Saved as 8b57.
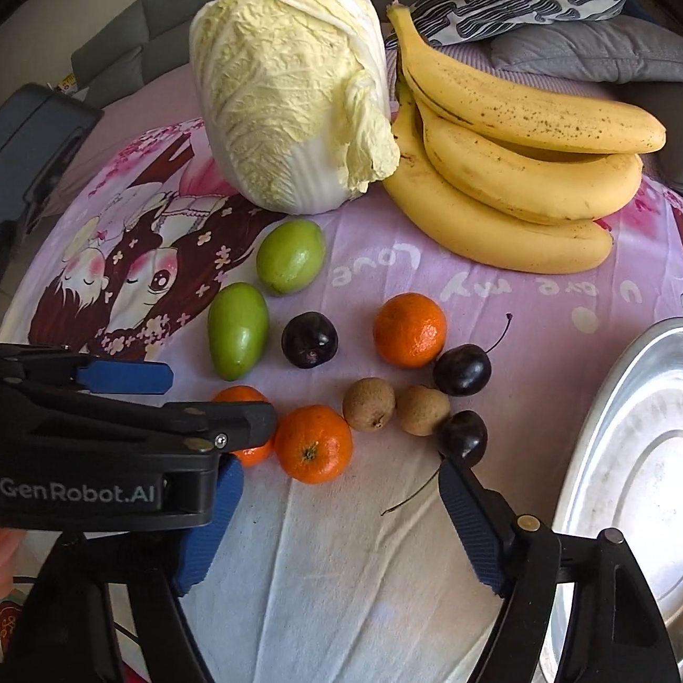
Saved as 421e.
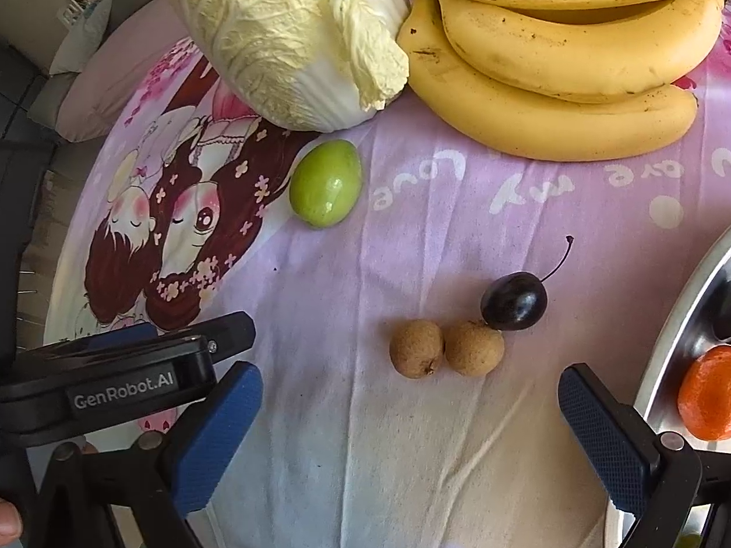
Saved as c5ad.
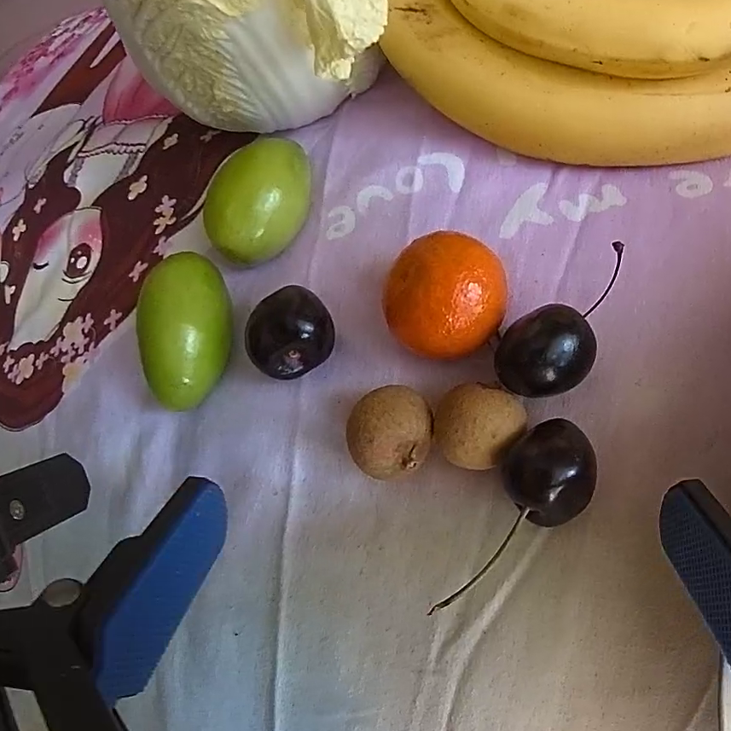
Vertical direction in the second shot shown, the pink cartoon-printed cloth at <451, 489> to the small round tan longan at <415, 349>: up.
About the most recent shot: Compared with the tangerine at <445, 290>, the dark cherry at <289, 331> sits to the left in the photo.
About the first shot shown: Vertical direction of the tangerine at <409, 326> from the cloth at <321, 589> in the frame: up
